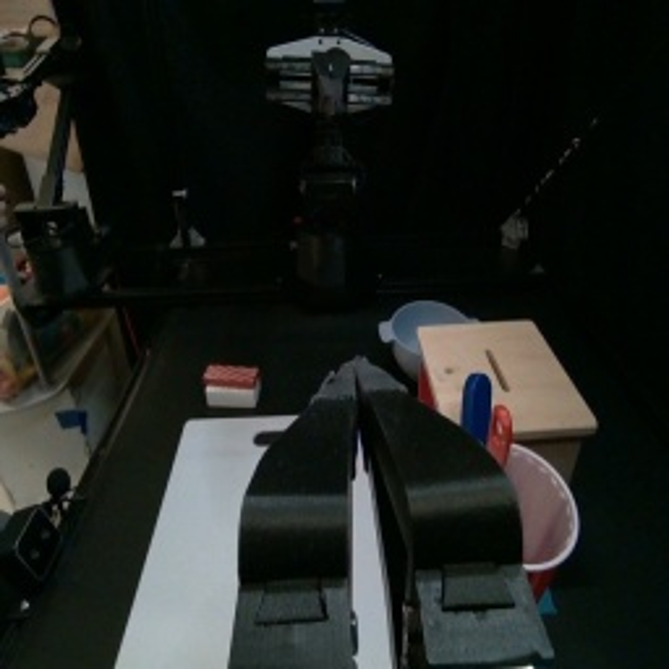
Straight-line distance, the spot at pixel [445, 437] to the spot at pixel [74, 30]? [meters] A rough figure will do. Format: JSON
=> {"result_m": 0.93}
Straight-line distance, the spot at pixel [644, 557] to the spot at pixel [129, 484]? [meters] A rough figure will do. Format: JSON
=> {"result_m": 0.58}
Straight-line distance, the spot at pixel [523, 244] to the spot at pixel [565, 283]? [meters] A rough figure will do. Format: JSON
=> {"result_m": 0.15}
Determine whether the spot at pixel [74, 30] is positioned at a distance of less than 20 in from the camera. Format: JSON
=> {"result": false}
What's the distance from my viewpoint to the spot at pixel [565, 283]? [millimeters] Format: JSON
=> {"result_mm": 793}
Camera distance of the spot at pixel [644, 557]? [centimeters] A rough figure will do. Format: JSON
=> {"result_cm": 42}
